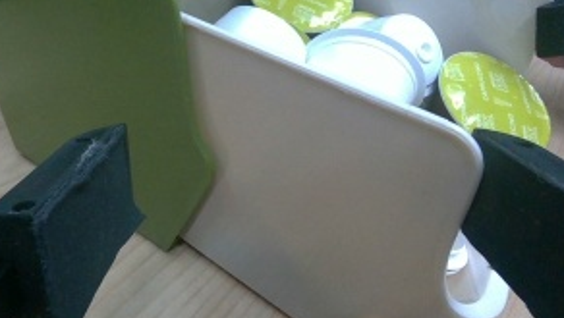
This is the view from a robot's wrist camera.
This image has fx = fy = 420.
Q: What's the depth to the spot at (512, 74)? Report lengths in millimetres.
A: 191mm
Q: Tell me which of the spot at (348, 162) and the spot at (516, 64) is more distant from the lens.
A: the spot at (516, 64)
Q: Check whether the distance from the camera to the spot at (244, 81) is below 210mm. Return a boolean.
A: true
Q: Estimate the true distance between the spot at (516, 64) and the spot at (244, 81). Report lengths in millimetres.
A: 151mm
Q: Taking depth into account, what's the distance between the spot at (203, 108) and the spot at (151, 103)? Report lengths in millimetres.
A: 20mm
